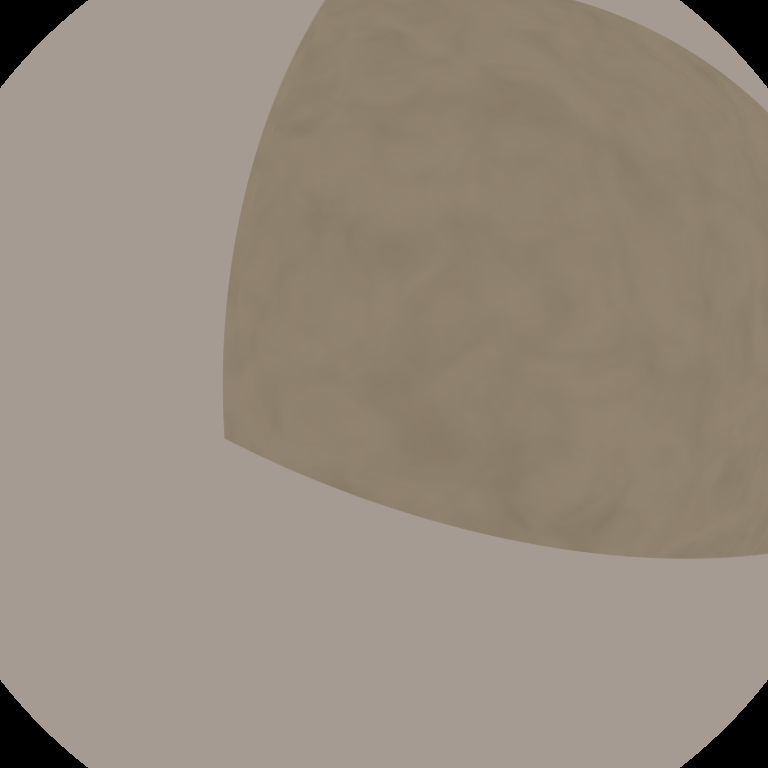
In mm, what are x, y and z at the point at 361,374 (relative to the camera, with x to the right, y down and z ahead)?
(-88, -37, 1141)

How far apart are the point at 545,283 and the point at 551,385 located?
36.1 cm

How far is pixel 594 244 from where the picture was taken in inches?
30.02

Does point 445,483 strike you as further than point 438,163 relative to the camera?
Yes

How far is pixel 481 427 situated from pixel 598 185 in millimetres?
1050

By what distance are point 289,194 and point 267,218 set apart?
15.1 centimetres

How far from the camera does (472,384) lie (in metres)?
1.019

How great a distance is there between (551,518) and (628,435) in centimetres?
48.0

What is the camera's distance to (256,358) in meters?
1.285

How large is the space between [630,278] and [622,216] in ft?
0.785

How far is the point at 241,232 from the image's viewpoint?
1165mm

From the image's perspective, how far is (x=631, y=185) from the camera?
0.636 m

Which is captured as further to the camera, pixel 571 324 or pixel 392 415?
pixel 392 415

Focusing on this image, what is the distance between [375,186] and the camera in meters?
0.948

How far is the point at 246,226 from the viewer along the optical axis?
1150 mm

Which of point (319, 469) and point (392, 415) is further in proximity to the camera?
point (319, 469)

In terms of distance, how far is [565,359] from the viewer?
2.934 feet

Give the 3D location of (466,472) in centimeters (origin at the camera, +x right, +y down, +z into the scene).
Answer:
(33.0, 35.4, 110.1)

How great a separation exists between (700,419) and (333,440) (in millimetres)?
1680

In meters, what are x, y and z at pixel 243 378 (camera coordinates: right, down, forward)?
(-0.698, -0.027, 1.339)

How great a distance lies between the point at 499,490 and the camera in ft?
3.528
